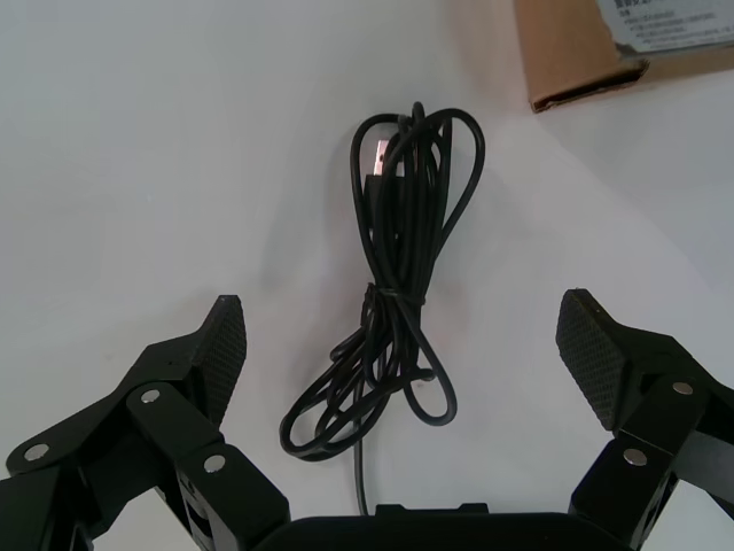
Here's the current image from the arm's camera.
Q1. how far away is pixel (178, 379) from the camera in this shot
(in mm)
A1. about 104 millimetres

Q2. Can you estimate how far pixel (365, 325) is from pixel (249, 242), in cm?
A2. about 5.1 centimetres

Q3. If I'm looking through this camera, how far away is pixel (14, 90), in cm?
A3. about 15.5 centimetres

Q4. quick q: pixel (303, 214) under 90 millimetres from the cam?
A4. no

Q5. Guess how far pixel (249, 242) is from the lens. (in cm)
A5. about 18.0 centimetres

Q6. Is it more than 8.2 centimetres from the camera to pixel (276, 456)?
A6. yes

